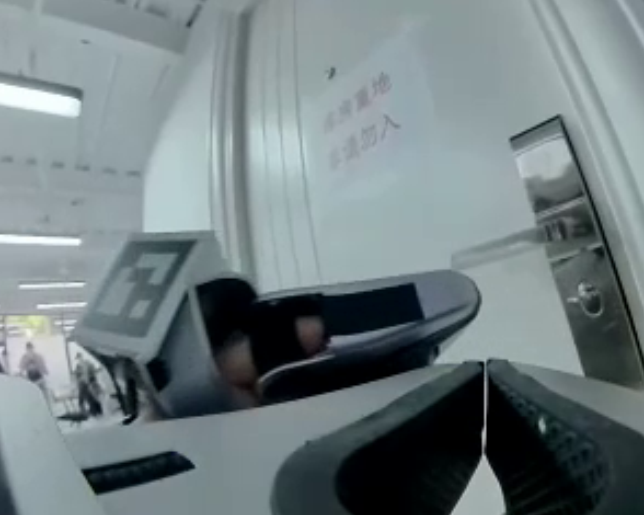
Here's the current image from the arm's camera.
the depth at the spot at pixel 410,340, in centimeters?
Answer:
13.6 cm, roughly.
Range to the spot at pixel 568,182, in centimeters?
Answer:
I'd say 26.9 cm.
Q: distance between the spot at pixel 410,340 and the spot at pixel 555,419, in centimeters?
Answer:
Around 7.7 cm.
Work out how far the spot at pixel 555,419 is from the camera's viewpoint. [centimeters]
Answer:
The camera is 6.0 cm from the spot at pixel 555,419.
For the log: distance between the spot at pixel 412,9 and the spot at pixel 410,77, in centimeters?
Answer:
13.1 cm
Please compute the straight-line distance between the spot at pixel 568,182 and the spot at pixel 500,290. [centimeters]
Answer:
About 15.3 cm apart.
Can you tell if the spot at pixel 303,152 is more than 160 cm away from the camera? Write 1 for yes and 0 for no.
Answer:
0
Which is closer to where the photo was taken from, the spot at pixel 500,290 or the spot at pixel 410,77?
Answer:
That would be the spot at pixel 500,290.
